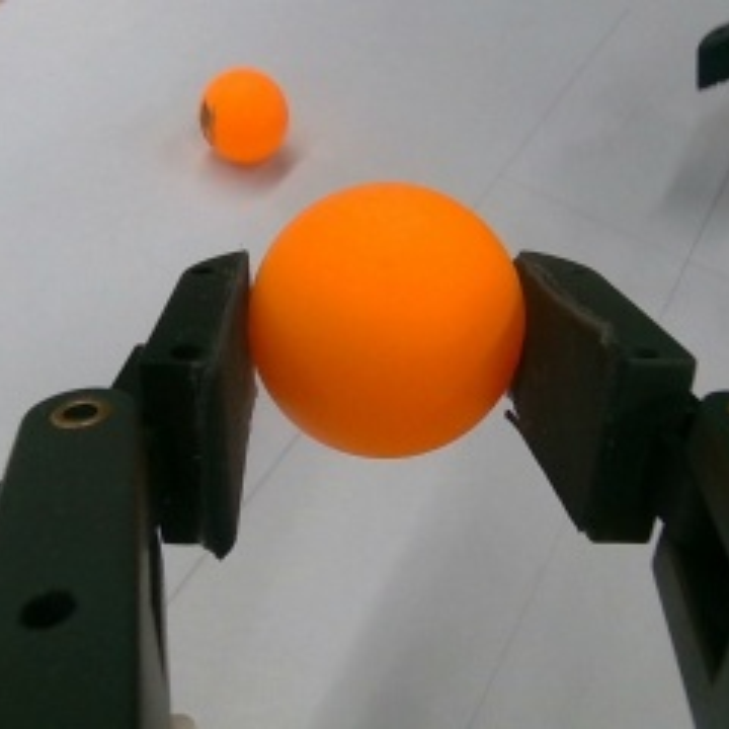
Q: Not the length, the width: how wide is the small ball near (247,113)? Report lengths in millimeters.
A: Approximately 37 millimeters.
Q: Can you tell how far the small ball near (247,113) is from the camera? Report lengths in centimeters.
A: The small ball near (247,113) sits about 28.0 centimeters away.
